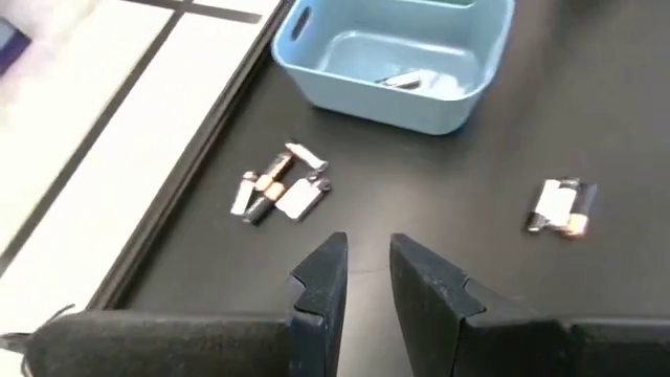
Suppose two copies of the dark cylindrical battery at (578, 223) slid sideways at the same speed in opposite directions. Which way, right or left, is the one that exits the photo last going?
left
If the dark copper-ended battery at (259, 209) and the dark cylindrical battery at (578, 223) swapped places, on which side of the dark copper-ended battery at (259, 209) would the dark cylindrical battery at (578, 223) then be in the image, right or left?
left
